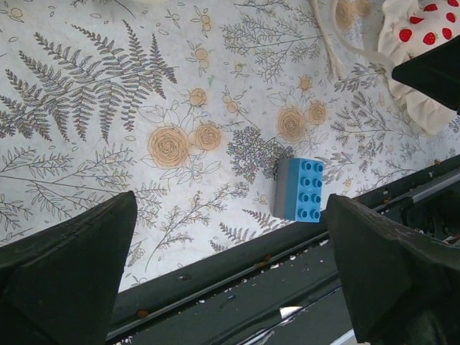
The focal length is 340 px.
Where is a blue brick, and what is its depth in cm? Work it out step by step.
Position in the image: (298, 194)
Edge pixels: (295, 220), (300, 158)
Size in pixels = √((300 − 295)² + (220 − 158)²) = 62 px
Actual size ≈ 6.2 cm
Distance from the camera = focal length × actual size / size in pixels = 340 × 6.2 / 62 = 34.0 cm
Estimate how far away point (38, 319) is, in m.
0.077
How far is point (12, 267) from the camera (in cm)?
6.9
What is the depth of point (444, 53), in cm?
30.1
